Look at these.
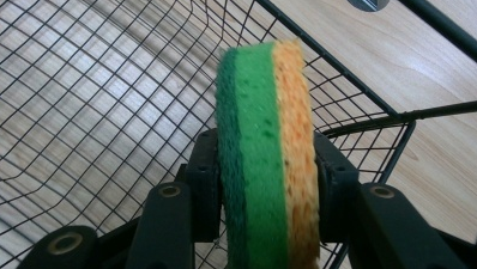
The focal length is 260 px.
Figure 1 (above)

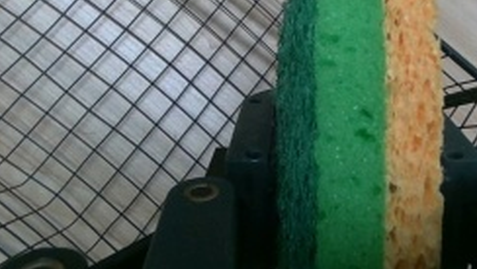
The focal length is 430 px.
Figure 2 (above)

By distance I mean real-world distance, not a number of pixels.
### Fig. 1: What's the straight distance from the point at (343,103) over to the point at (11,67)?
Taking depth into account, the point at (343,103) and the point at (11,67) are 22.0 centimetres apart.

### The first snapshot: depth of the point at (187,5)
In camera coordinates, the point at (187,5) has a depth of 18.1 centimetres.

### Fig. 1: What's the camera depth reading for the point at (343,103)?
The estimated depth of the point at (343,103) from the camera is 19.5 centimetres.

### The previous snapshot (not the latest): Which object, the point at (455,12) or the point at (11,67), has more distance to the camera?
For the point at (455,12) versus the point at (11,67), the deeper object is the point at (455,12).

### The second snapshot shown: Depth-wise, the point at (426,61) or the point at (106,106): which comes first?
Of the point at (106,106) and the point at (426,61), the one nearer the lens is the point at (426,61).

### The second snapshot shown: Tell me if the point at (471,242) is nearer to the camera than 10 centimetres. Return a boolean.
true

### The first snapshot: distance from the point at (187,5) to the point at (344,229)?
The point at (344,229) lies at a distance from the point at (187,5) of about 17.2 centimetres.

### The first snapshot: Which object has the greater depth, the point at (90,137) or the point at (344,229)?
Of the point at (90,137) and the point at (344,229), the one sitting further away is the point at (90,137).

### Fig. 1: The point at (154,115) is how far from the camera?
The z-distance from the camera to the point at (154,115) is 16.7 centimetres.

